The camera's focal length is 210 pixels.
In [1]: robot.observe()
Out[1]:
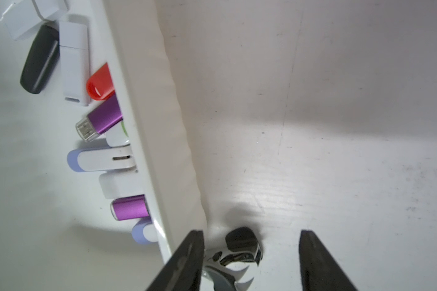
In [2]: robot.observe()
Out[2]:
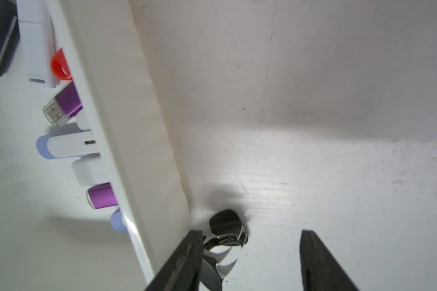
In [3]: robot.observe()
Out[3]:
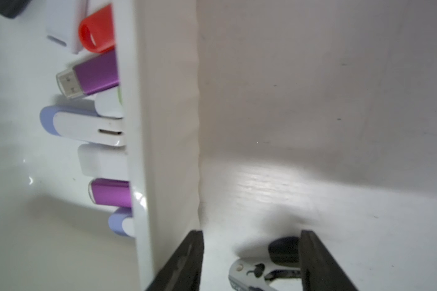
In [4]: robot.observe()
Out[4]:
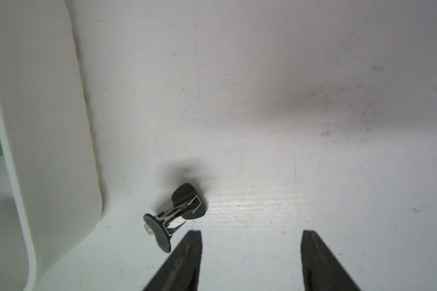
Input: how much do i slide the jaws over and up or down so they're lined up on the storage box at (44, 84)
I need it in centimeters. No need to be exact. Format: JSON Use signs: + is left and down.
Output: {"left_cm": 14, "down_cm": -5}
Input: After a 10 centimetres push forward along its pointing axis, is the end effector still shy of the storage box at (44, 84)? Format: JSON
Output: {"value": false}
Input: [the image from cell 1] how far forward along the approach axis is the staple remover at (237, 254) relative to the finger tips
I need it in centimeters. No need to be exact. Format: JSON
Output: {"value_cm": 4}
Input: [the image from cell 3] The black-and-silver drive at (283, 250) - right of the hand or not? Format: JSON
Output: {"value": true}
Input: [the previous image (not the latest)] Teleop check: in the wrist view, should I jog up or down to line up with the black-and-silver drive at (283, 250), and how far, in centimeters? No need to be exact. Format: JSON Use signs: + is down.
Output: {"down_cm": 4}
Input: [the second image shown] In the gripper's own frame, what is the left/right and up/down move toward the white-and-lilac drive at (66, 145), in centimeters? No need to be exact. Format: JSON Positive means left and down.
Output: {"left_cm": 13, "down_cm": -1}
